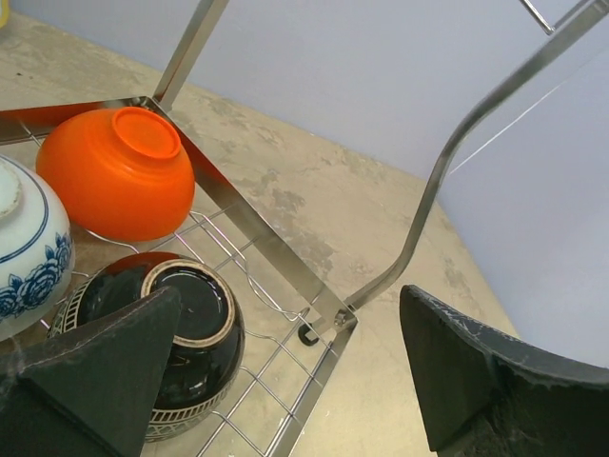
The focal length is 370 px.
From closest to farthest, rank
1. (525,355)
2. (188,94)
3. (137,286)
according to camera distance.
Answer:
(525,355) → (137,286) → (188,94)

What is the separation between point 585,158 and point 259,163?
27.00 inches

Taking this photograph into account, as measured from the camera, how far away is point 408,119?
75.9 cm

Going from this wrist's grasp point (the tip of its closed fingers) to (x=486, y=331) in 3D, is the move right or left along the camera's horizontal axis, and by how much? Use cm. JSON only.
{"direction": "right", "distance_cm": 5.3}

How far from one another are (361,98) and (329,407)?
1.723 ft

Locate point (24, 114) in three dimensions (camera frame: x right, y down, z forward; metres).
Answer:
(-0.194, -0.080, 0.249)

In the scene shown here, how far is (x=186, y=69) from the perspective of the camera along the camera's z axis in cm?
32.3

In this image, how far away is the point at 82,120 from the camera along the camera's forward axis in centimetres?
24.9

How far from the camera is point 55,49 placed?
1.313 ft

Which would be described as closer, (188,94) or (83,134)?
(83,134)

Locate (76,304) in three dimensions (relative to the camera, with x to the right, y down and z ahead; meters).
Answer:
(-0.121, 0.038, 0.191)

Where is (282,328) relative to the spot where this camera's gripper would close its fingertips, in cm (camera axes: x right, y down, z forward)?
(-1.9, 7.3, 22.7)

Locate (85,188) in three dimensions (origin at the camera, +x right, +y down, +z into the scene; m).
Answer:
(-0.146, -0.028, 0.238)

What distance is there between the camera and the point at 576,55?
75.8 cm

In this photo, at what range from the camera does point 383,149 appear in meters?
0.809

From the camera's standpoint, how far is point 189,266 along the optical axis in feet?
0.699

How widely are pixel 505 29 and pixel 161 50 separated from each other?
58.0cm

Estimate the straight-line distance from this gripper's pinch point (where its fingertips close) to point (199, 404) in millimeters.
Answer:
97

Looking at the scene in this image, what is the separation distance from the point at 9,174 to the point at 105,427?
151 millimetres

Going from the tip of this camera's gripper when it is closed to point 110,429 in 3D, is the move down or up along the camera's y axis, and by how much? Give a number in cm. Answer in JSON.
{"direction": "down", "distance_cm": 2.6}

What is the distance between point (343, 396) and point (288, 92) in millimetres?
467

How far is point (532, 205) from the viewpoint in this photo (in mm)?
816

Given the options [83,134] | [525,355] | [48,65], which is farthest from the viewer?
[48,65]

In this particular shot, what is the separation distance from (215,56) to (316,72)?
164 millimetres

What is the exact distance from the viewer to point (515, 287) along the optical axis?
81.1 centimetres

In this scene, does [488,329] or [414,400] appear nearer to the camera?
[488,329]

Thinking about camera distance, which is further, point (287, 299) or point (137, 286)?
point (287, 299)
